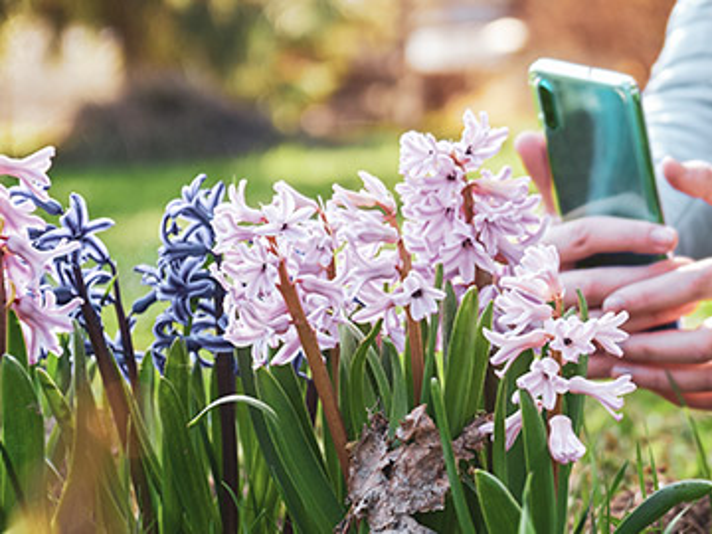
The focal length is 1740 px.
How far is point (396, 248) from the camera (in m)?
0.893
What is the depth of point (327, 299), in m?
0.865
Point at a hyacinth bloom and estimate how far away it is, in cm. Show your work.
Location: (552, 347)
Opposite edges: (525, 252), (582, 453)
Size in the image = sqrt((582 - 525)^2 + (453 - 252)^2) = 209 px
Real size: about 9.9 cm
Depth = focal length * real size / size in the image = 1740 * 9.9 / 209 = 82.4 cm
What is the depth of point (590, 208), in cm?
117.6
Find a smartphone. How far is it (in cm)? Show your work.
Location: (596, 147)
Opposite edges: (566, 62), (637, 264)
Size in the image = sqrt((637 - 566)^2 + (264 - 62)^2) = 214 px
Real size: about 14.0 cm
Depth = focal length * real size / size in the image = 1740 * 14.0 / 214 = 113.8 cm
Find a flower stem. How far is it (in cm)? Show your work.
Location: (115, 400)
Opposite edges: (74, 262), (151, 531)
Size in the image = sqrt((151 - 74)^2 + (531 - 262)^2) = 280 px
Real size: about 14.7 cm
Depth = focal length * real size / size in the image = 1740 * 14.7 / 280 = 91.3 cm
